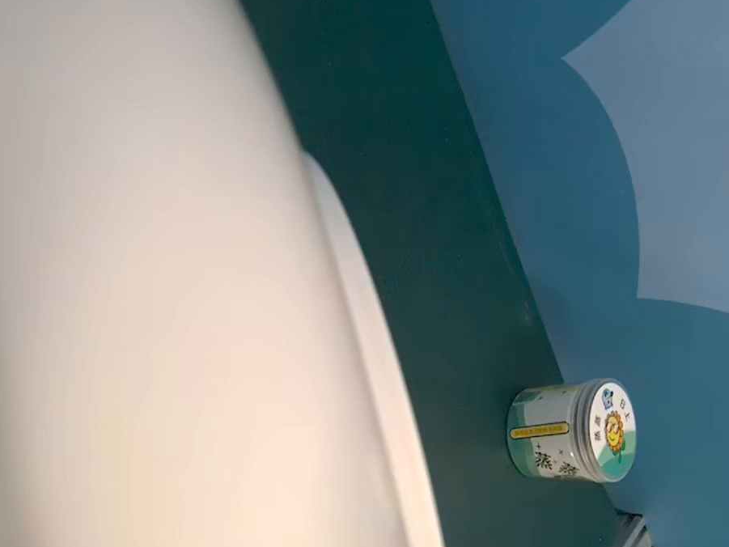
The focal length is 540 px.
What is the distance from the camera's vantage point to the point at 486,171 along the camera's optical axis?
534mm

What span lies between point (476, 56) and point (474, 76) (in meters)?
0.016

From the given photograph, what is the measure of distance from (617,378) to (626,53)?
288mm

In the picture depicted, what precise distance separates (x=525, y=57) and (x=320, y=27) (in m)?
0.202

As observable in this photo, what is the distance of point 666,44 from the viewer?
1.498 feet

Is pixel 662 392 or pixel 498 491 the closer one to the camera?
pixel 498 491

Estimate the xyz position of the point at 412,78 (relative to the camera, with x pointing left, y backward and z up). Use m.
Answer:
(-0.044, -0.499, 0.146)

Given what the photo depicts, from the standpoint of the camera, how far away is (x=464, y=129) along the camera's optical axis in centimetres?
52.4

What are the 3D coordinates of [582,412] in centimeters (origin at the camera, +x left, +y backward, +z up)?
(-18.3, -42.4, -10.8)

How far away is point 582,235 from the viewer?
54.4cm

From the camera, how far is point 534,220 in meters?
0.573

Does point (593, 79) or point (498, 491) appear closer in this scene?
point (498, 491)

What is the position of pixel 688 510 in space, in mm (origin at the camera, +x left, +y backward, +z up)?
(-365, -536, -245)

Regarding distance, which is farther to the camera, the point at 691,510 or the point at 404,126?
the point at 691,510

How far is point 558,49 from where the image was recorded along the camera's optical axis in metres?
0.517

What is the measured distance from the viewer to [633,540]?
55.8 centimetres

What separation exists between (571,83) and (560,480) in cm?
34.9

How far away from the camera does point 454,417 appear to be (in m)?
0.442

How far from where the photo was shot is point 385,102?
0.473m

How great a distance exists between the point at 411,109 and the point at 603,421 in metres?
0.292

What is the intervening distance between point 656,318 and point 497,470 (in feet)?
0.715
